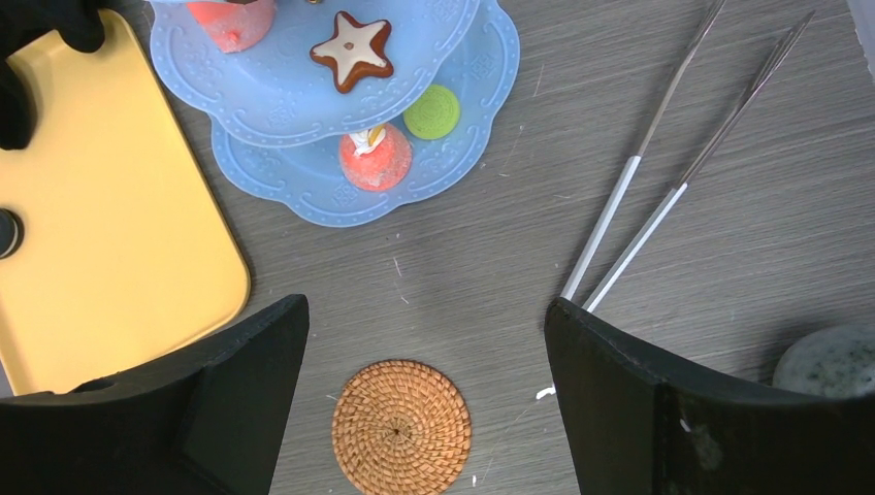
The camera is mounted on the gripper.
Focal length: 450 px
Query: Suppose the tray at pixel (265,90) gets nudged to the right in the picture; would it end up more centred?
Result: yes
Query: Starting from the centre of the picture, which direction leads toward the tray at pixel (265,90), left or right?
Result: left
